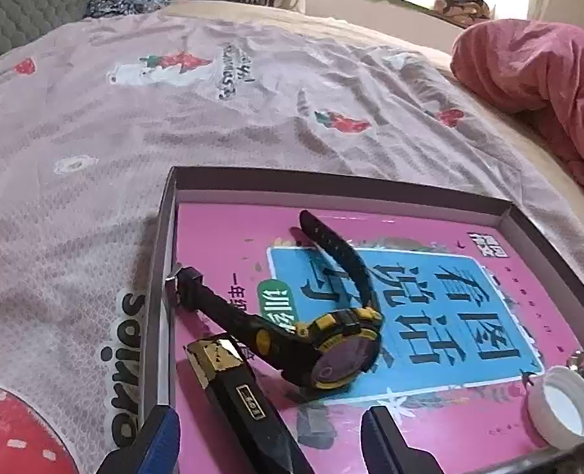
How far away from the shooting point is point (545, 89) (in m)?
0.72

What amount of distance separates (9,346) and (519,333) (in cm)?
30.9

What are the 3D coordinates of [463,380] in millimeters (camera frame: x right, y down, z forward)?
(96, 75, 195)

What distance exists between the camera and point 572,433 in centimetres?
15.3

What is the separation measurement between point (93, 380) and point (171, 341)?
0.04 metres

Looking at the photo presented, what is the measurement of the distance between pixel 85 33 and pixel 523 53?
92.8cm

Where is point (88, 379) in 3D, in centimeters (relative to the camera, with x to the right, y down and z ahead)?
(-9.3, 6.2, 15.6)

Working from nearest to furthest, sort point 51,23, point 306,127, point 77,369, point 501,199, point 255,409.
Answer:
point 255,409 < point 77,369 < point 501,199 < point 306,127 < point 51,23

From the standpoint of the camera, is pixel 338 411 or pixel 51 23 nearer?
pixel 338 411

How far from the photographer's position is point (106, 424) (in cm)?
14.0

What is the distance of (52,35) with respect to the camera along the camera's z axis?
1.969ft

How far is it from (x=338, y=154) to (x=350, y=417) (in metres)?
0.28

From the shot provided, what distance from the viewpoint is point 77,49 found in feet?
1.80

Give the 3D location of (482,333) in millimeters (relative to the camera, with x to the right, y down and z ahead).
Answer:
(123, 57, 229)

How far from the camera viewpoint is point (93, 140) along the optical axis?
329 mm

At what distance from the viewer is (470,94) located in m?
0.93

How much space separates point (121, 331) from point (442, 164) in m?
0.40

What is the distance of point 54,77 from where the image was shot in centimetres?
44.8

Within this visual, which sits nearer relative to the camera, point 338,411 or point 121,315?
point 338,411

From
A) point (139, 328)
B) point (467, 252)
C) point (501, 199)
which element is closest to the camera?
point (139, 328)

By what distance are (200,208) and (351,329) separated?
158mm

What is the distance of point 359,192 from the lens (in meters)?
0.30
